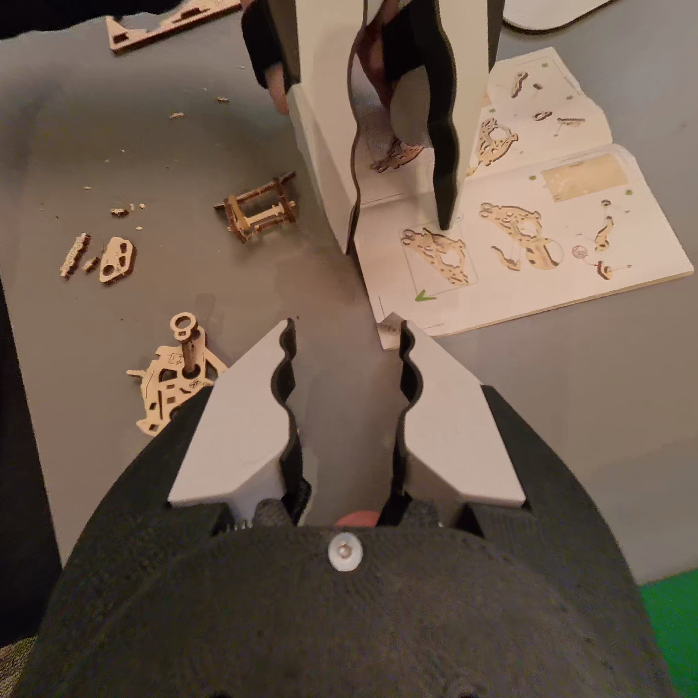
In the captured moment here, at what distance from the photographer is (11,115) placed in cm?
24.0

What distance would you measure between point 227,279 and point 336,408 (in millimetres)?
105

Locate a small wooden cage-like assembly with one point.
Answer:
[257, 213]

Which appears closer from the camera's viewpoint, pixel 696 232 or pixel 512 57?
pixel 696 232

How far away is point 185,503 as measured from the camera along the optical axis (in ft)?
0.198

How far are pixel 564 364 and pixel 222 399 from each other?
0.521 feet

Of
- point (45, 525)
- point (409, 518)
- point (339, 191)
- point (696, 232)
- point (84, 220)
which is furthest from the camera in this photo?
point (84, 220)

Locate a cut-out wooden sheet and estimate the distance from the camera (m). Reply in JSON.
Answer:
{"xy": [166, 22], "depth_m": 0.241}

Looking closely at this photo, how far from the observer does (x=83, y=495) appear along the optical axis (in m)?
0.158

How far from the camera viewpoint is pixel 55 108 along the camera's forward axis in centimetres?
23.7

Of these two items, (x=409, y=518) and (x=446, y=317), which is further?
(x=446, y=317)

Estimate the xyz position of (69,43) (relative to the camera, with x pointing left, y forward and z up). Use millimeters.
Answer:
(244, 256, 267)

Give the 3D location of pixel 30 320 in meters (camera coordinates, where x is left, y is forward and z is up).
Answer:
(0.206, 0.189, 0.019)

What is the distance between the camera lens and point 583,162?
6.70 inches

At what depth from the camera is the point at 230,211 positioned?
0.172 m

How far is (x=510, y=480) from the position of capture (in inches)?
2.56

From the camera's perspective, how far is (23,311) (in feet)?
0.628

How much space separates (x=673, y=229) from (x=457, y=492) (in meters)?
0.203

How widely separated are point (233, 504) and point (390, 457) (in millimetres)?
98

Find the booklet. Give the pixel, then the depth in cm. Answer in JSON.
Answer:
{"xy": [529, 241], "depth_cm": 16.2}
